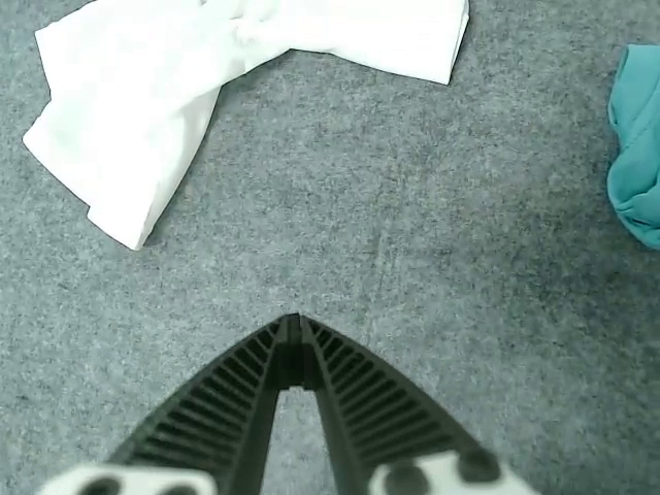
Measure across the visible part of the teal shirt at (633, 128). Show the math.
Actual size ≈ 10.5 cm
Endpoints: (633, 45), (633, 234)
Size in the image = 234 - 45 = 189 px
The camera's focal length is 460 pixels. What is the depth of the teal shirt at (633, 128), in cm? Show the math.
Distance = focal length * actual size / size in the image = 460 * 10.5 / 189 = 25.6 cm
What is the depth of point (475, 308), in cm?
27.6
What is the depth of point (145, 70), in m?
0.310
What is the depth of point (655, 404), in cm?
24.9
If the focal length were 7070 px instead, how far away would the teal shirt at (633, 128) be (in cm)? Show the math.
Distance = focal length * actual size / size in the image = 7070 * 10.5 / 189 = 392.8 cm
